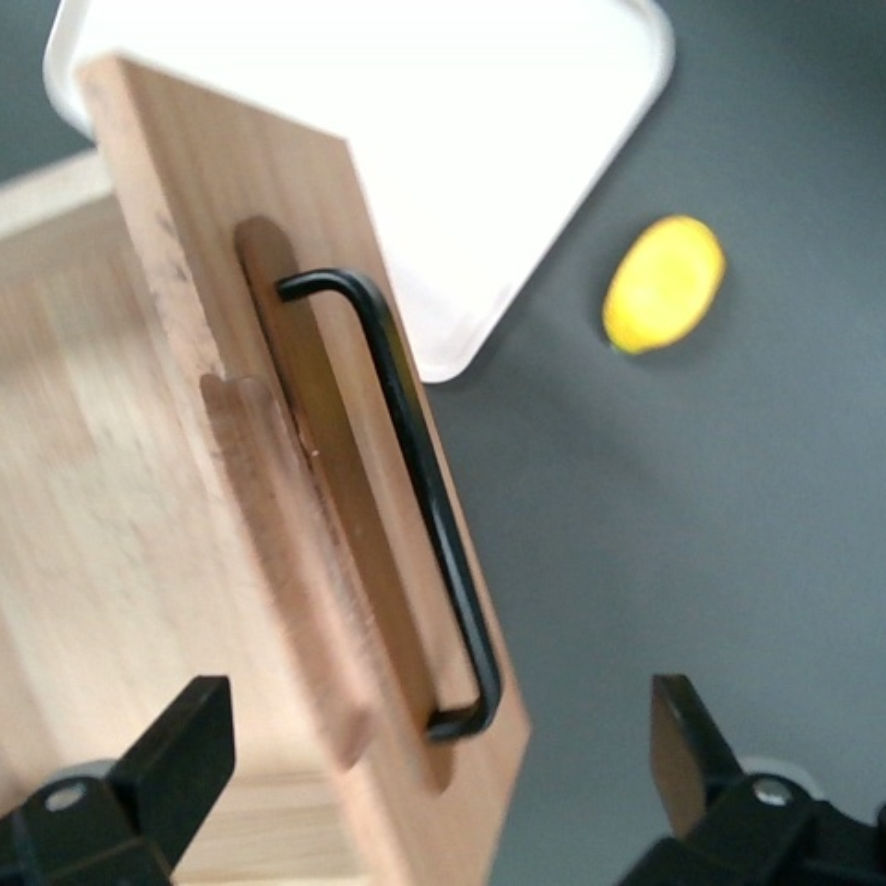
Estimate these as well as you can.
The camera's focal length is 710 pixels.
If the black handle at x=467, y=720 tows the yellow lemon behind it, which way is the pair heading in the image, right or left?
left
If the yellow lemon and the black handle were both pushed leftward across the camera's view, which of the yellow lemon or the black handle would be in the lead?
the black handle
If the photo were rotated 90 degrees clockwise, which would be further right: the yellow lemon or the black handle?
the yellow lemon
